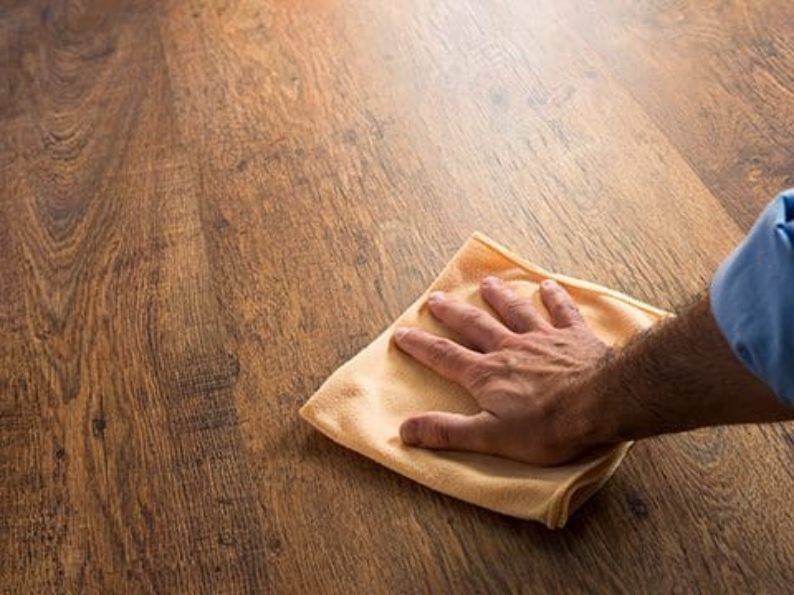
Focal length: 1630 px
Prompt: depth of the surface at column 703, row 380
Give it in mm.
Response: 1059 mm

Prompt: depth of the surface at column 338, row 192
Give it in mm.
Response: 1479 mm

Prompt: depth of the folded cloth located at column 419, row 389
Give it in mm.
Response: 1279 mm

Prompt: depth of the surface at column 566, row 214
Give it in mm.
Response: 1425 mm

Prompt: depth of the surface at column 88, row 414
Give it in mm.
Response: 1306 mm

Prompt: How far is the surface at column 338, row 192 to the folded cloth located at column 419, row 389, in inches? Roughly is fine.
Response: 11 in

